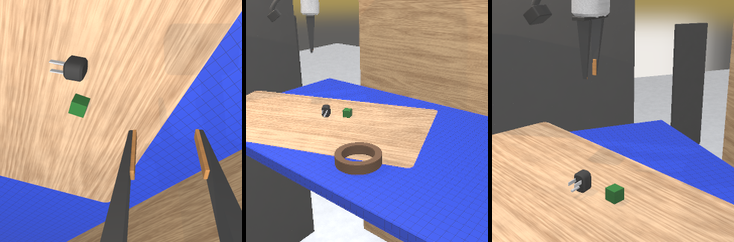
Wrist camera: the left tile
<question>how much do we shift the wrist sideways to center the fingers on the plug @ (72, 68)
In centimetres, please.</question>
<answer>Left 10 cm.</answer>
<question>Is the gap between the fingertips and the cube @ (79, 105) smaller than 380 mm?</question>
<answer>Yes.</answer>
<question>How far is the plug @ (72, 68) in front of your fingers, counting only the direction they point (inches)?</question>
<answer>6 in.</answer>
